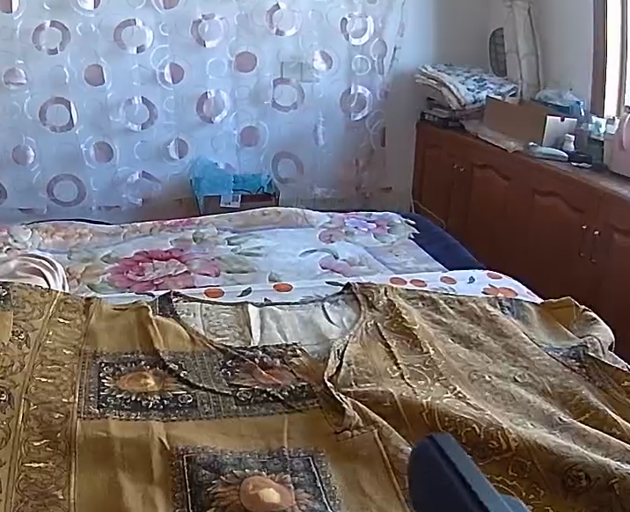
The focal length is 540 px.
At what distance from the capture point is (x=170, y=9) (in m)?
1.872

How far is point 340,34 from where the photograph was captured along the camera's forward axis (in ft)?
6.949

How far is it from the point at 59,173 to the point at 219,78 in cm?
73.0

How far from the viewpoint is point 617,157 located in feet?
5.503

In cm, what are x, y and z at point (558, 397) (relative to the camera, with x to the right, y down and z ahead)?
(19.6, 10.3, 38.5)

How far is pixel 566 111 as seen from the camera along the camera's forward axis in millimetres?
1914

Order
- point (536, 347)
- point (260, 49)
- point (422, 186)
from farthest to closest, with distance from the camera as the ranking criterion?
point (422, 186) → point (260, 49) → point (536, 347)

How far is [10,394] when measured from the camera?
0.967 feet

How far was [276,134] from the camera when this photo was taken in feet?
7.129

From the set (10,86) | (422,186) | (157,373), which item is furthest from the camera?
(422,186)

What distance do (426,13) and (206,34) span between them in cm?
99.1

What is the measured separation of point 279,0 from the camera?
2002mm

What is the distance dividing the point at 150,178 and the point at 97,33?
0.612 metres

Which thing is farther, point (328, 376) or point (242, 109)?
point (242, 109)

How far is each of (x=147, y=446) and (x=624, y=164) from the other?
185.7 cm

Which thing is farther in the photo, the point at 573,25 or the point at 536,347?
the point at 573,25

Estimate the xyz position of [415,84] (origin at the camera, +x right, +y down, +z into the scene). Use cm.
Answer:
(47.4, -75.6, 231.7)

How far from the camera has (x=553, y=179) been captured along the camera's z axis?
1.682 m

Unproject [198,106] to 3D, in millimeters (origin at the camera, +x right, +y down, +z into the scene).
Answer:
(-438, -589, 2041)

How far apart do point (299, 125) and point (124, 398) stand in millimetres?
1968

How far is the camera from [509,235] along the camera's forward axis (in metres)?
1.884

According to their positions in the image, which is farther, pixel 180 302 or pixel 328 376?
pixel 180 302

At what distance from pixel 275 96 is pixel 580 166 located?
1201 mm
